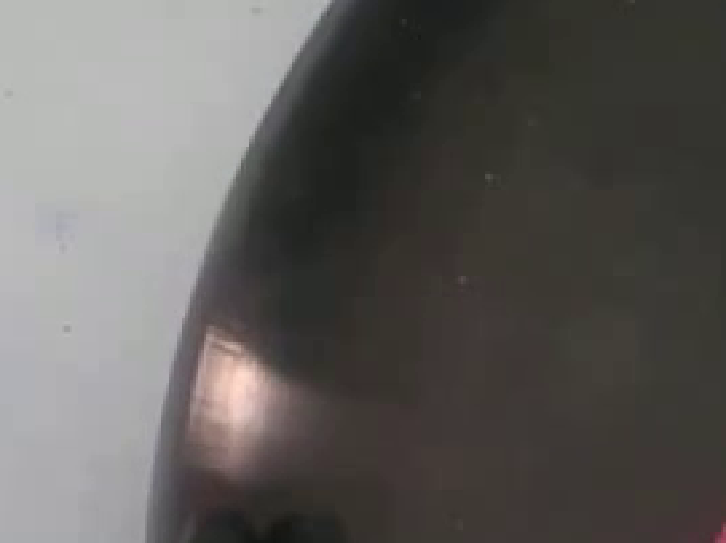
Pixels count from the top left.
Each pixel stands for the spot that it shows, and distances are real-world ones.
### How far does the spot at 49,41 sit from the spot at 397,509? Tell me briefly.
Straight line: 0.093 m.

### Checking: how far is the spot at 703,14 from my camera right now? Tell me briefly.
Looks like 0.166 m.

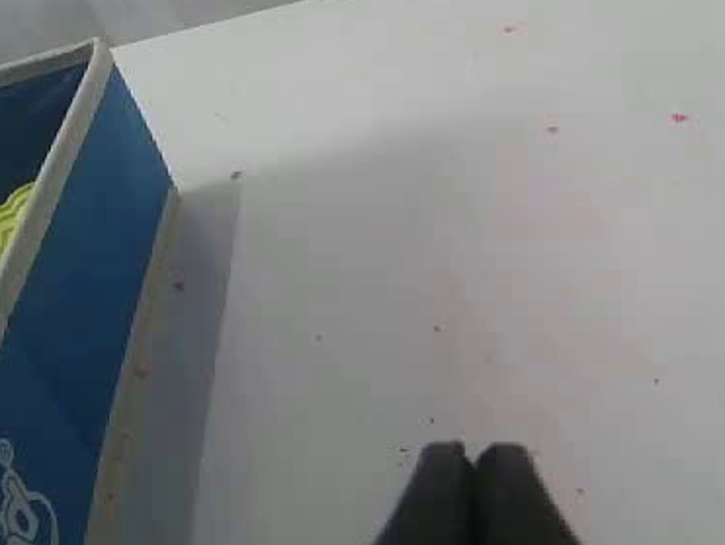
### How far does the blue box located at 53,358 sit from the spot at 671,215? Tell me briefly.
Straight line: 0.241 m.

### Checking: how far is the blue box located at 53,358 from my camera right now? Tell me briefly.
Looks like 0.347 m.

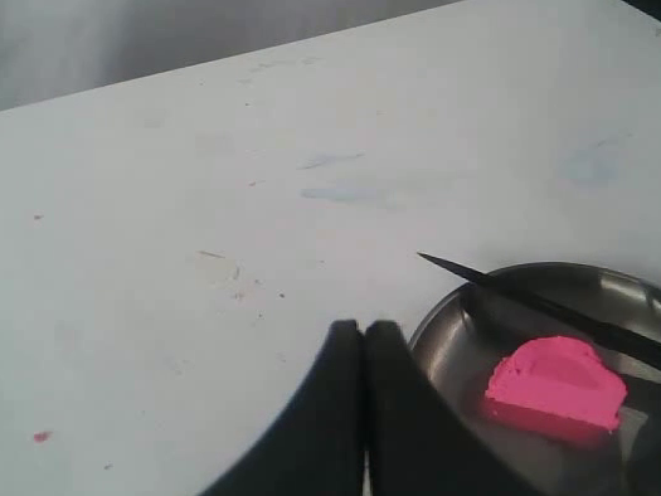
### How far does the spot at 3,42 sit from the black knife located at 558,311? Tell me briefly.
Straight line: 0.514 m.

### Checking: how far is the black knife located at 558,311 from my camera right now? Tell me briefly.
Looks like 0.386 m.

